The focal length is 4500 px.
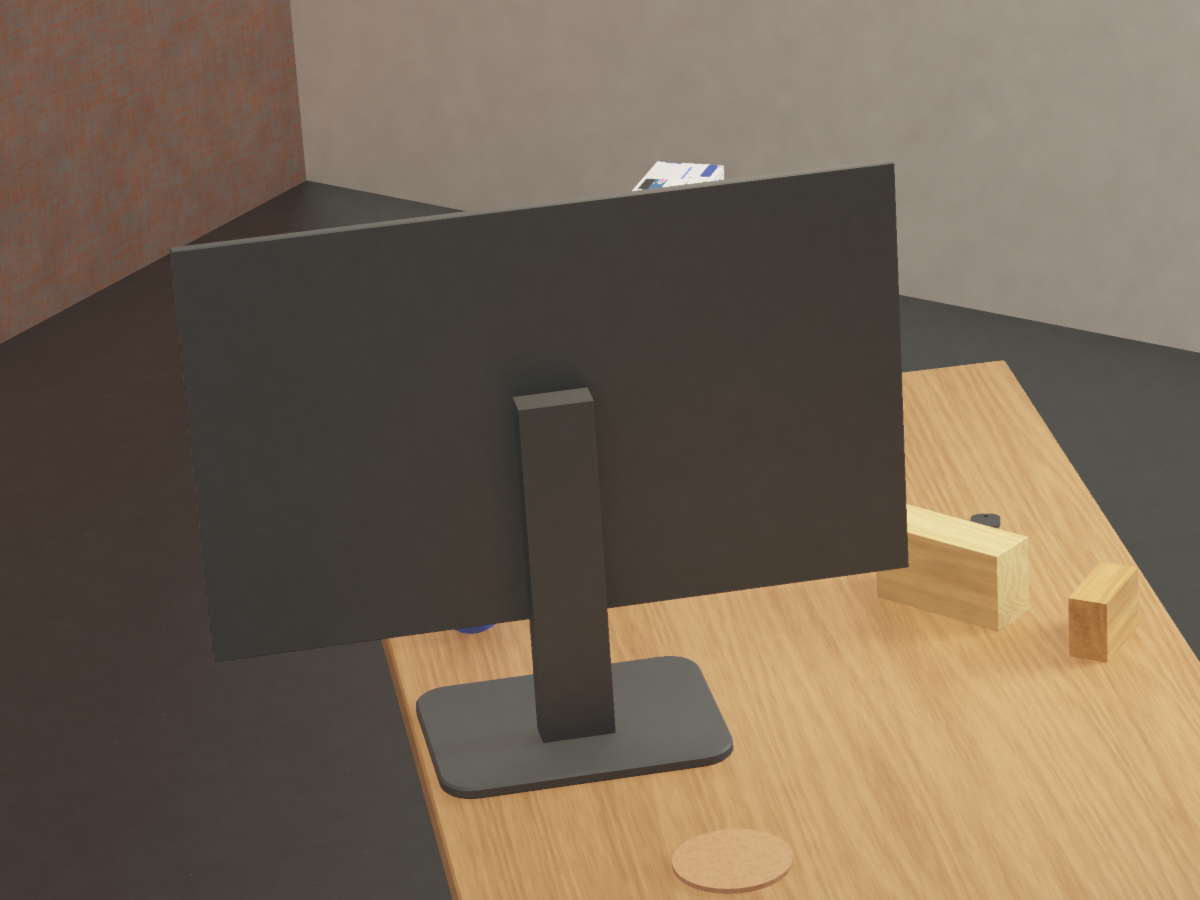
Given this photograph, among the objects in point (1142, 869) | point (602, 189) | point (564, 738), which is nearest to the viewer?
point (1142, 869)

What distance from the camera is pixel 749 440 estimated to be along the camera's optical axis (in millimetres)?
3301

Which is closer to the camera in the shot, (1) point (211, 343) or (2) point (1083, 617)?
(1) point (211, 343)

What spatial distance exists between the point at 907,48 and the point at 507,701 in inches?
118.69

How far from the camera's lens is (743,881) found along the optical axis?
123.82 inches

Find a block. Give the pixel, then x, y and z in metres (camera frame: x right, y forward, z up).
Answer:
(960, 570), at (0.279, 3.485, -0.093)

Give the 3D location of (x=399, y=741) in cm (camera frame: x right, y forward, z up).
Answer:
(-23.6, 528.9, -34.2)

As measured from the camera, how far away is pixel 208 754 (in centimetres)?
528.8

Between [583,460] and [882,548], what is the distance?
254mm

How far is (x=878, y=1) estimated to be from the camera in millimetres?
6278

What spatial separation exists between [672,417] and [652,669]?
0.247 meters

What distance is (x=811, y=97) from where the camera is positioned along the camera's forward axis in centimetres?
640.6

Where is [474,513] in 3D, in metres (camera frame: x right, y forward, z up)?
(-0.092, 3.283, -0.046)

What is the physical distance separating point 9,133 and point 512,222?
332.3 cm

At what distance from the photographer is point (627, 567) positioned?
3324mm

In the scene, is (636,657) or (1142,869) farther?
(636,657)

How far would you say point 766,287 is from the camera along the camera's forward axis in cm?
325.5

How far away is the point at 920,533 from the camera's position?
350.2 centimetres

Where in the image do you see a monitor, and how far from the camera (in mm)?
[548, 442], 3242 mm
